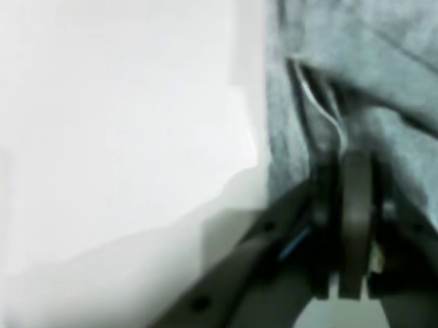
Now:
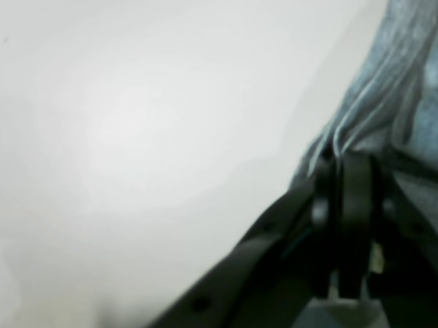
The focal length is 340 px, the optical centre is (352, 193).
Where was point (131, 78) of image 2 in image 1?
out of view
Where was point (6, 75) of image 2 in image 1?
out of view
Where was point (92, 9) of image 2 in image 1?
out of view
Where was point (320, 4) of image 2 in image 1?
out of view
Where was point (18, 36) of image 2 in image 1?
out of view
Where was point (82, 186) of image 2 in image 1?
out of view
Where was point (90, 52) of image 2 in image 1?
out of view
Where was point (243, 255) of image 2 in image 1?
on the gripper
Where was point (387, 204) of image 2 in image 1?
on the gripper
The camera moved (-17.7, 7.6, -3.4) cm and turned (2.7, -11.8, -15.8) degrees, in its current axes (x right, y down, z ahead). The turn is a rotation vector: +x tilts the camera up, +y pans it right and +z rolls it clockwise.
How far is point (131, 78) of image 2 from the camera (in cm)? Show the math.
Match in image 1: out of view, so can't triangulate
Depth ≈ 12.0 cm
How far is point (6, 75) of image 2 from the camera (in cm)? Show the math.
Match in image 1: out of view, so can't triangulate
Depth ≈ 11.4 cm
